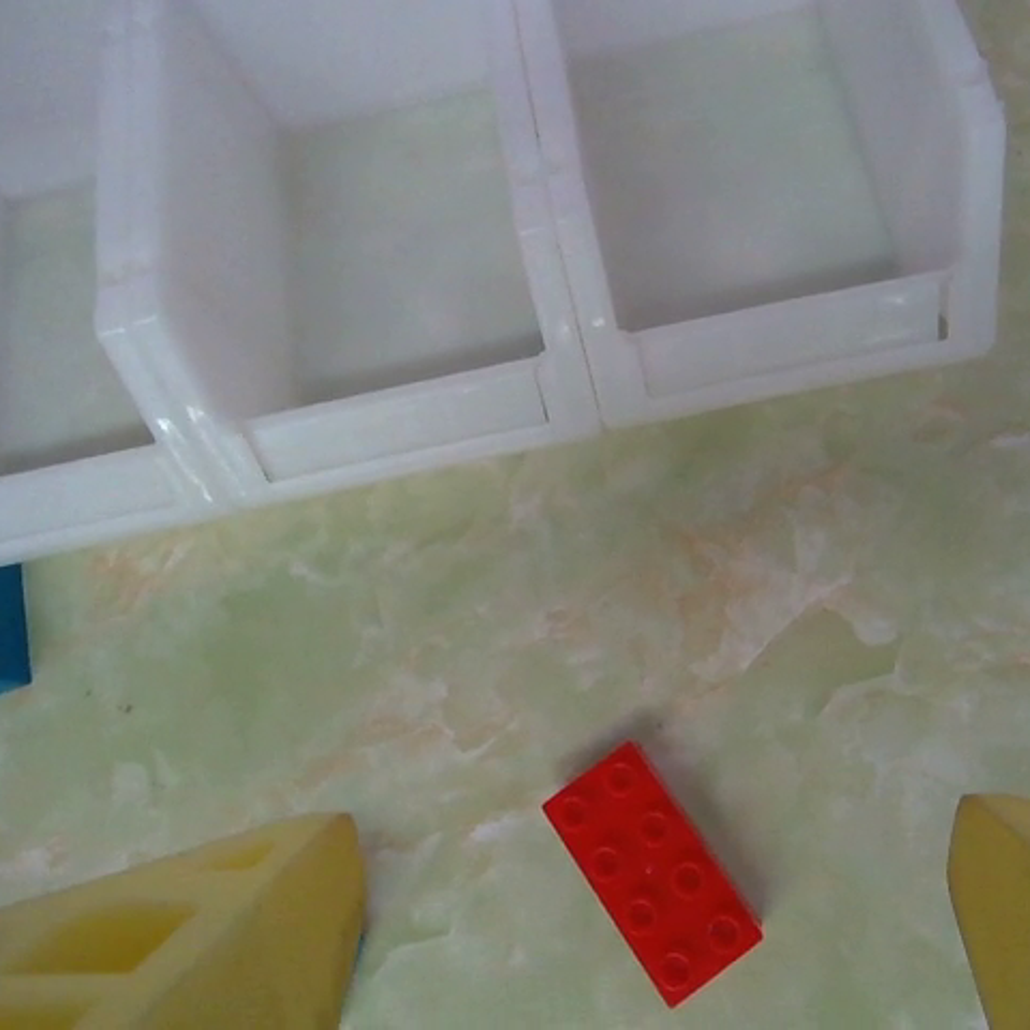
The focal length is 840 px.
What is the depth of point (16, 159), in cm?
32.6
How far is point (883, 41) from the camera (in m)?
0.26
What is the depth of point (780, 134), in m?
0.31
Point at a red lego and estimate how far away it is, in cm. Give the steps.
Position in the image: (625, 831)
Endpoints: (584, 773), (718, 972)
Size in the image = sqrt((718 - 584)^2 + (972 - 773)^2) = 240 px
Real size: about 6.3 cm
Depth = focal length * real size / size in the image = 840 * 6.3 / 240 = 22.1 cm
